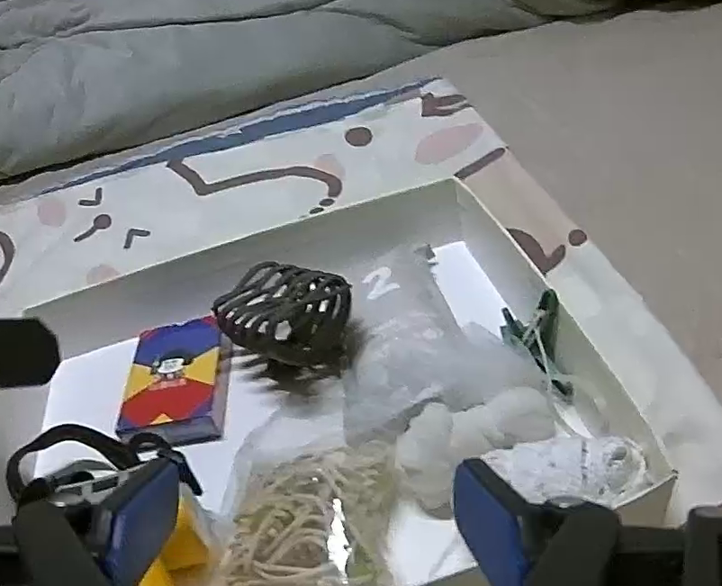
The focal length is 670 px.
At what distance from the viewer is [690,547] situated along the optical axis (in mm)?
75

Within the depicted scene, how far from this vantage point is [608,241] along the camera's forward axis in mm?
455

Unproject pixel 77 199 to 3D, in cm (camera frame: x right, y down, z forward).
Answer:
(-27.1, -9.1, 60.0)

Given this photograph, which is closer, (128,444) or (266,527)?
(266,527)

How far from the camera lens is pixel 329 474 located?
287 millimetres

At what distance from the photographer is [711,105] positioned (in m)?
0.58

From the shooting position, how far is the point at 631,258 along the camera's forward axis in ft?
1.42

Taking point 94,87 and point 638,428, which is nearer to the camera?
point 638,428

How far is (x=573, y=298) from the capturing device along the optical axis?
14.68 inches

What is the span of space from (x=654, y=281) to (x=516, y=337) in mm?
155

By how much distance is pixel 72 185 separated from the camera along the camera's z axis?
61.4cm

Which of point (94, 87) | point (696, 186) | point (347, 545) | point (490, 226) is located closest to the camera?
point (347, 545)

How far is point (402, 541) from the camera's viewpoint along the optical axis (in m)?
0.29

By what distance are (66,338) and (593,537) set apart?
43.0 cm

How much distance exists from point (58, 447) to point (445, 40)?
66.5 centimetres

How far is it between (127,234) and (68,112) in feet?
0.97

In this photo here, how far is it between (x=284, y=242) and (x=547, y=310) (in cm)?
18.7

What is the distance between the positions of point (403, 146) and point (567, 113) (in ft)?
0.56

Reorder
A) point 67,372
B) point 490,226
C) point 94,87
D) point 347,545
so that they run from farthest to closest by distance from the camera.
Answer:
point 94,87, point 67,372, point 490,226, point 347,545

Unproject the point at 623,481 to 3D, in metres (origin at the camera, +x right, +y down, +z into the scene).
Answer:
(0.104, 0.073, 0.242)

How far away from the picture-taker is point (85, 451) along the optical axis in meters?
0.37

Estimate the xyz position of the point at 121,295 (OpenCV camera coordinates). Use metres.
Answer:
(-0.162, 0.001, 0.434)

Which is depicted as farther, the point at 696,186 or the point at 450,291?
the point at 696,186
